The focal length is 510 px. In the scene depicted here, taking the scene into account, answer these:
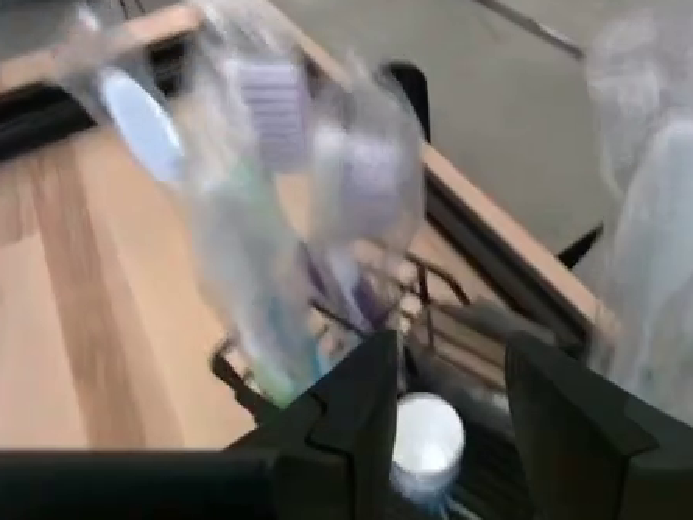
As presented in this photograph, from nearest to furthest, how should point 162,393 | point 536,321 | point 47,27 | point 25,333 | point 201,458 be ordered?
point 201,458 < point 536,321 < point 162,393 < point 25,333 < point 47,27

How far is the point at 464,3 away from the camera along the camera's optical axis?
226.3cm

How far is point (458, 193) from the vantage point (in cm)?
32.1

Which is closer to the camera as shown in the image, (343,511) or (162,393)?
(343,511)

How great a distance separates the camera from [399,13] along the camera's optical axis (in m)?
2.289

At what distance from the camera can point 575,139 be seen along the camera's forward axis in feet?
5.238

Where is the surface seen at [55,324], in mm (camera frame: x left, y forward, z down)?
(176, 328, 39)

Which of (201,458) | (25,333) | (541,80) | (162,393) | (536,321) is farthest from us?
(541,80)

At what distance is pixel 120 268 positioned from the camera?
1.144ft

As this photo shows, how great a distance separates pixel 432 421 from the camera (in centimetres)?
14.4

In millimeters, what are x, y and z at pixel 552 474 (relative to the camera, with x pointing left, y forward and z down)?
(-32, 76, 34)

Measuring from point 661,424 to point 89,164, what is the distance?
451 millimetres

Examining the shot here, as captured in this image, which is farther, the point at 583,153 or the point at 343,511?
the point at 583,153

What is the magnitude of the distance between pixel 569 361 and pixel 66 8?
3187 millimetres

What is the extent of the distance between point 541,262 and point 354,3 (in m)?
2.443

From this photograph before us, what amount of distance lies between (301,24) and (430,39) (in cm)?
62.4

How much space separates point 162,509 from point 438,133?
1776 millimetres

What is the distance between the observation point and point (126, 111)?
138mm

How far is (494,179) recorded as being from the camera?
1.544 metres

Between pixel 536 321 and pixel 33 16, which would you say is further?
pixel 33 16

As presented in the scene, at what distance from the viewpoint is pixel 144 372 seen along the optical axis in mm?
295

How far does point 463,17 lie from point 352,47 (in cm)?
51.5

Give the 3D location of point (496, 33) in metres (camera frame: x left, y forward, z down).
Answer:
(-0.634, 2.075, -0.959)
